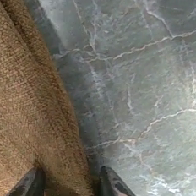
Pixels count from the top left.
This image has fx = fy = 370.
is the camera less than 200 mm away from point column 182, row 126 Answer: Yes.
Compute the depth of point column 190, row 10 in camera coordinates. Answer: 130 mm.
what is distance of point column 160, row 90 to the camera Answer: 141 mm.
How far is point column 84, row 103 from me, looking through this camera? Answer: 143 mm.
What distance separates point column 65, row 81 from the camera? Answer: 140 mm.
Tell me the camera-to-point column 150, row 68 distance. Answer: 137 mm.
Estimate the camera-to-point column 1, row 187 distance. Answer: 149 mm.
